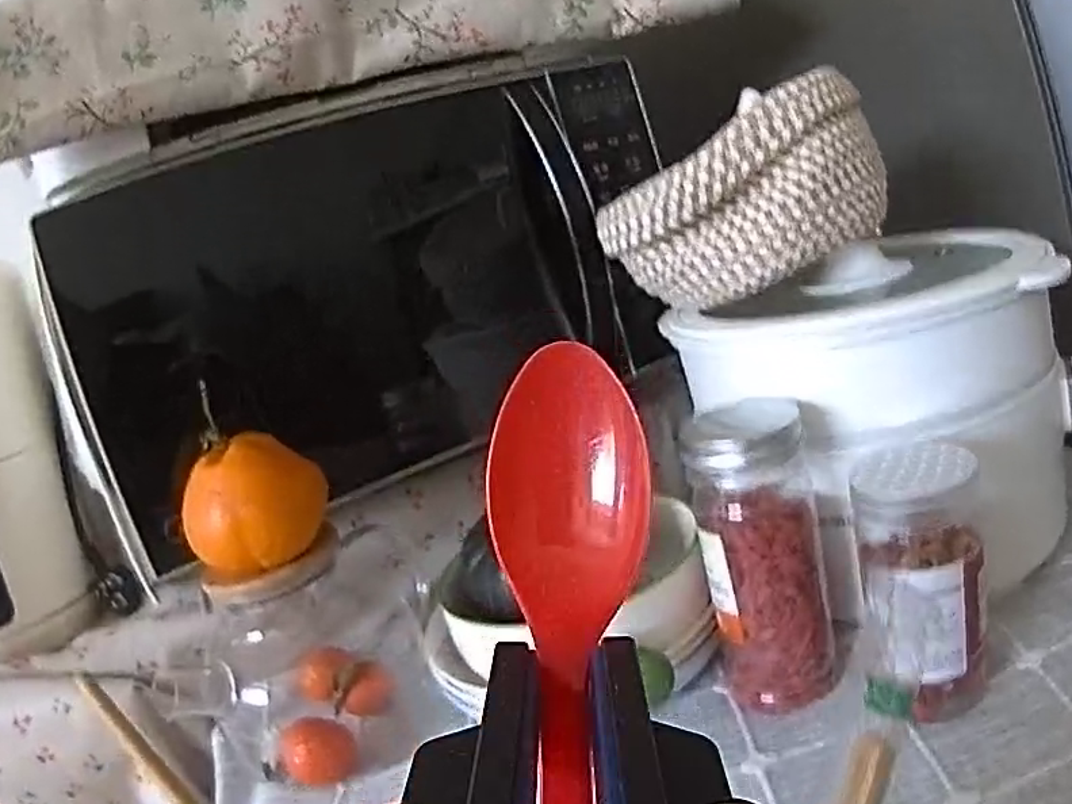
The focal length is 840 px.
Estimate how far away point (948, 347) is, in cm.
35.7
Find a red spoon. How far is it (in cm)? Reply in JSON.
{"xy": [566, 450], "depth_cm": 12.5}
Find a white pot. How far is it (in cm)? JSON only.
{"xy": [912, 335], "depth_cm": 35.6}
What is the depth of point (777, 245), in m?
0.399
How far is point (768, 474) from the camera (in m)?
0.360
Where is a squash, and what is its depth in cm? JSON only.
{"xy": [251, 505], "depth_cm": 39.2}
